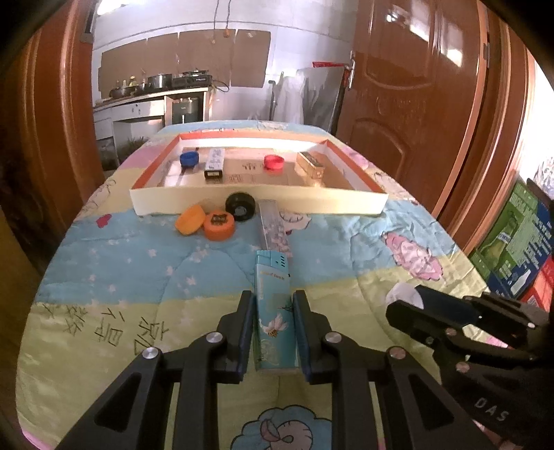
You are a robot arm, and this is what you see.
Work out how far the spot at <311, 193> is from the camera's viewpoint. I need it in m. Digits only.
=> 0.216
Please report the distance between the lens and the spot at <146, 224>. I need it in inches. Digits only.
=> 7.5
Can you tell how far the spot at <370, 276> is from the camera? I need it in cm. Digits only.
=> 17.5
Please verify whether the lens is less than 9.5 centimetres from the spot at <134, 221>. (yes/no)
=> no
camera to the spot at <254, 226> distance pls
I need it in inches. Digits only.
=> 8.1
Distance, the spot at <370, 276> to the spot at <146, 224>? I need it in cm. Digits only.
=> 22.4
